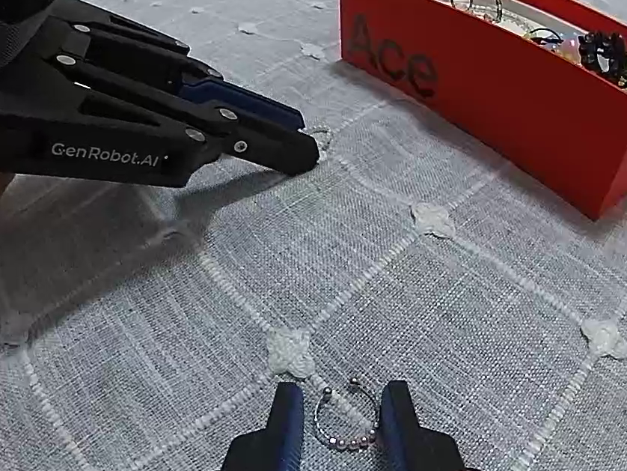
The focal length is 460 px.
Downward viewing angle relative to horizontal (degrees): 46
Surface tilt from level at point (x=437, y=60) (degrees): 88
